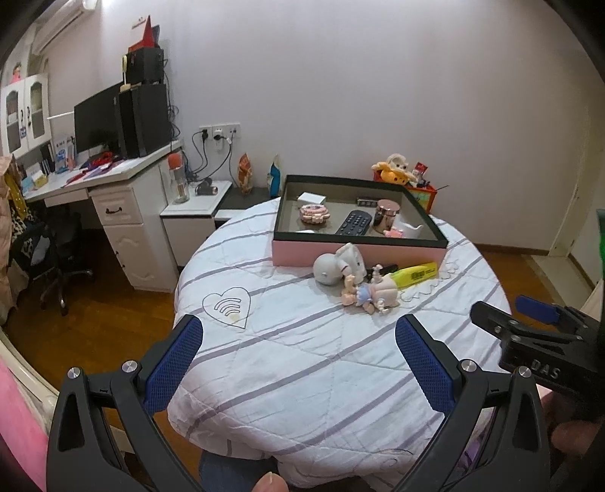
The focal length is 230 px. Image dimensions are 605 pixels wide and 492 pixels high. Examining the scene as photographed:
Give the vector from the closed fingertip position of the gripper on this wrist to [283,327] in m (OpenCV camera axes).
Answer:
(-0.016, 0.058, 0.133)

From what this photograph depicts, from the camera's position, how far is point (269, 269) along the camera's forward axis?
0.344 m

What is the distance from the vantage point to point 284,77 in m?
0.977

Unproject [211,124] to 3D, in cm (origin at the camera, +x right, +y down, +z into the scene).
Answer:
(-48.3, -70.9, 112.8)

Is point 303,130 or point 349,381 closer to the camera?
point 349,381

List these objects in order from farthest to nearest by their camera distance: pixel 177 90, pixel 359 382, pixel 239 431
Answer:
1. pixel 177 90
2. pixel 359 382
3. pixel 239 431

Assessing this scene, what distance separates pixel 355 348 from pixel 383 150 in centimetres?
126.1

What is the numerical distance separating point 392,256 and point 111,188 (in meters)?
1.090

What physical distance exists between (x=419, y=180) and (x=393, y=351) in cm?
123.4

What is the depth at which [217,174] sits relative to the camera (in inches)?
51.56

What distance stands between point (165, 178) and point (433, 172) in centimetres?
157.1

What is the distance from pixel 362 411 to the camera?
7.11 inches

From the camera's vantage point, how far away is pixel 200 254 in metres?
0.364

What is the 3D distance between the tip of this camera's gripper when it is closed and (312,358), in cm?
13.3

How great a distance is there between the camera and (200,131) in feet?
3.678

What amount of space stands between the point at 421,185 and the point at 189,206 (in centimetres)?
125.0

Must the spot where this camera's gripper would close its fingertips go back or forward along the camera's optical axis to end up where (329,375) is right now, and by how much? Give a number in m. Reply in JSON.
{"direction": "forward", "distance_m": 0.086}

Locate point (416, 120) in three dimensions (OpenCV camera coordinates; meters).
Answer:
(0.695, -0.744, 1.074)

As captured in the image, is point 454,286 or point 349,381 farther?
point 454,286

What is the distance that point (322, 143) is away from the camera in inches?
47.25

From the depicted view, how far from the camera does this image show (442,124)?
106.0cm

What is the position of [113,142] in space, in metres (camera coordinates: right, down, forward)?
(-1.121, -0.650, 0.983)

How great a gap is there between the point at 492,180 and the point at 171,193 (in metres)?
2.143

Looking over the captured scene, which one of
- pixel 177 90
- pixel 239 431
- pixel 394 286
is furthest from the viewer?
pixel 177 90

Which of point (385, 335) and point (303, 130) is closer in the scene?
point (385, 335)

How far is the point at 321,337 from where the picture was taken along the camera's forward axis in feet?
0.836

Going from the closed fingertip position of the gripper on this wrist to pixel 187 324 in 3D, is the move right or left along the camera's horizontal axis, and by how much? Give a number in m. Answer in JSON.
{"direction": "left", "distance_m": 0.051}
